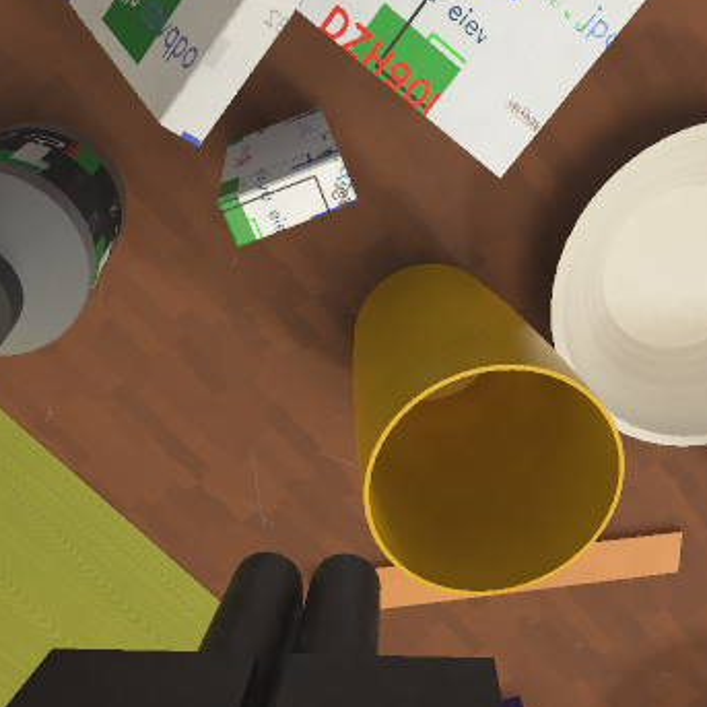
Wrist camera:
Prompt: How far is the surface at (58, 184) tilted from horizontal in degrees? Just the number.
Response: 90

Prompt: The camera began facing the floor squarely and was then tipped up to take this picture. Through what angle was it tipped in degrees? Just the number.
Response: 23

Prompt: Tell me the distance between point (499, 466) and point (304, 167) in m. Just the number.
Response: 0.143

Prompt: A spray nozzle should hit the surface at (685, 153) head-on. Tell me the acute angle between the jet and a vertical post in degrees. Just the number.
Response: 51

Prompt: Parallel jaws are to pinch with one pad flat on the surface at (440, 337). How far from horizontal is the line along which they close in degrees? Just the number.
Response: 3

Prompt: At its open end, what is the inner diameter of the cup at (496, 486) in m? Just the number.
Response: 0.076

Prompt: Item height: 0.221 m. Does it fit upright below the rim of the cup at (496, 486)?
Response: no

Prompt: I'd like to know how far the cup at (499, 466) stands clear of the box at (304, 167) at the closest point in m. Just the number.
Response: 0.050

